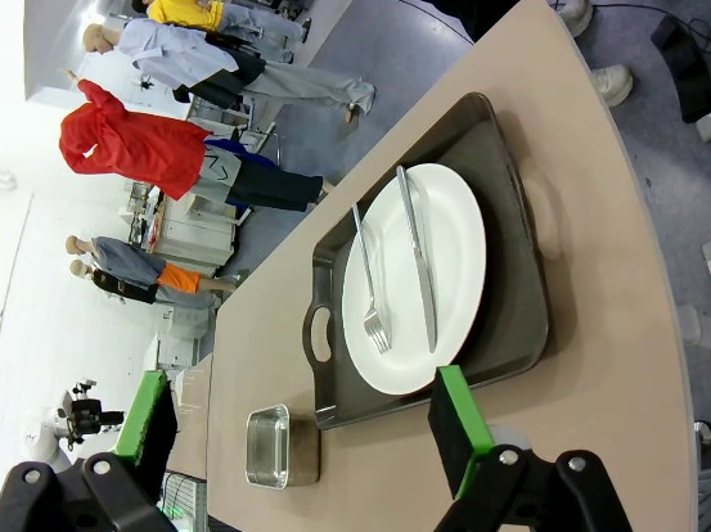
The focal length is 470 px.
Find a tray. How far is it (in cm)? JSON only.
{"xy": [505, 345], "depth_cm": 37.9}
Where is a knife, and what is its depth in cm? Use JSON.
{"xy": [426, 284], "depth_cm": 47.7}
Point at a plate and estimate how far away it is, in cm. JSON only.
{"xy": [448, 216], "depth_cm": 46.7}
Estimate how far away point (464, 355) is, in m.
0.422
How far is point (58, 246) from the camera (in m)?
4.935
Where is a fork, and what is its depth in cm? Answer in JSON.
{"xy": [374, 327], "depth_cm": 54.4}
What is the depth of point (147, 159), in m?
2.466
